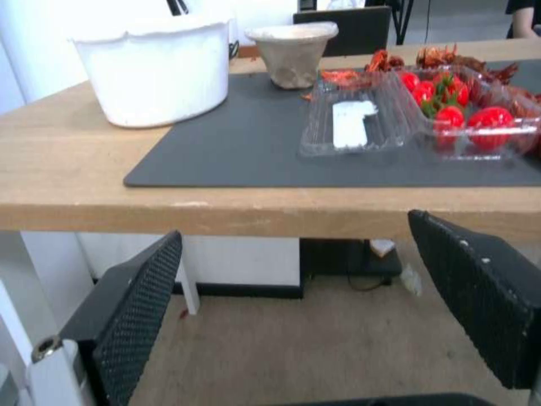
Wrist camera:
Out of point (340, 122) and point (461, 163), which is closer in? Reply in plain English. It looks like point (461, 163) is nearer.
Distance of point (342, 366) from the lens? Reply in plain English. Close to 90.9 cm.
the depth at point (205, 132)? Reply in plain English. Estimated at 33.9 cm.
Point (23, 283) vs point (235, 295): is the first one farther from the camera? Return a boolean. False
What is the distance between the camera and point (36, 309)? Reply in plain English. Its depth is about 47.2 cm.
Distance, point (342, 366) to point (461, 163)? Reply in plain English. Approximately 79.8 cm.
